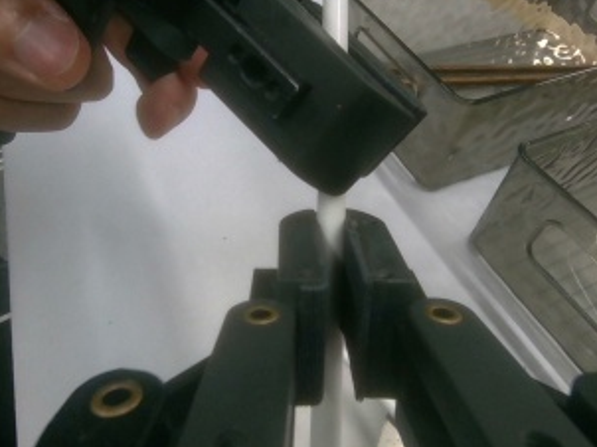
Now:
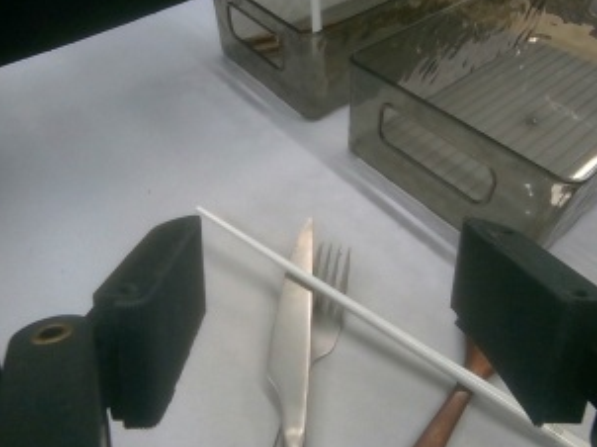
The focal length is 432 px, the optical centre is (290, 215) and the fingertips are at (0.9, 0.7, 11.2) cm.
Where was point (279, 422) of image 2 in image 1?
out of view
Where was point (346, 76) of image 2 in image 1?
[487, 148]
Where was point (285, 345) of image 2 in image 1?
out of view
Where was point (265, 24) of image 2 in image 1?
[393, 56]
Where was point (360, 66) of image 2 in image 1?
[532, 164]
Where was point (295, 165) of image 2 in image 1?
[404, 247]
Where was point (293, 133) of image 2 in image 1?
[404, 202]
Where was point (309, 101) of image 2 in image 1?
[430, 167]
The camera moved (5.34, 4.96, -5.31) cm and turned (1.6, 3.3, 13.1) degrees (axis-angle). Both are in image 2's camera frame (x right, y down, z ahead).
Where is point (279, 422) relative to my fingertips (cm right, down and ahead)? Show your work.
Same point in image 1: out of view, so can't triangulate
Depth ≈ 20.2 cm
Right of the camera = (x - centre x) × depth / focal length = (279 - 290) × 20.2 / 432 = -0.5 cm
Down from the camera = (y - centre y) × depth / focal length = (422 - 215) × 20.2 / 432 = 9.7 cm
From the fingertips = (right, down, depth) - fingertips = (-0.5, 9.7, 20.2) - (0.9, 0.7, 11.2) = (-1.4, 9.0, 9.0) cm
If I closed now, would that point be between the fingertips? no
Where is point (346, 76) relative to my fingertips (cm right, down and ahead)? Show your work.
Same point in image 1: (487, 148)
Lens distortion: small
Without the rotation = (487, 148) rotated by (-1.6, -3.3, -13.1) degrees = (439, 123)
Disparity in x = 439 - 346 = 93 px
Pixels from centre = 439 - 290 = 149 px
Depth = (focal length × move right - pixels from centre × move ahead) / disparity = (432 × 5.34 - 149 × (-5.31)) / 93 = (2306.88 - (-791.19)) / 93 = 3098.07 / 93 = 33.3 cm
Right of the camera = (x - centre x) × depth / focal length = (346 - 290) × 33.3 / 432 = 4.3 cm
Down from the camera = (y - centre y) × depth / focal length = (76 - 215) × 33.3 / 432 = -10.7 cm
From the fingertips = (right, down, depth) - fingertips = (4.3, -10.7, 33.3) - (0.9, 0.7, 11.2) = (3.4, -11.4, 22.1) cm
If I closed now, would that point be between the fingertips? no
